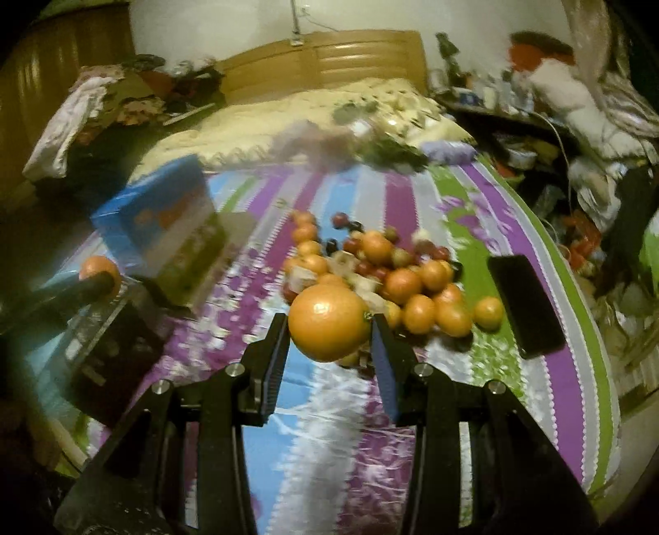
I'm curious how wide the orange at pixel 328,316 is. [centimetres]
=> 3.7
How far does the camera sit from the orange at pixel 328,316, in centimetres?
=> 10.8
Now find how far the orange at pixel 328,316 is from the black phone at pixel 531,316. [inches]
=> 11.3
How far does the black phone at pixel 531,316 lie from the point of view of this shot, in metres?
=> 0.231
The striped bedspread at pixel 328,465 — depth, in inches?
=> 6.7
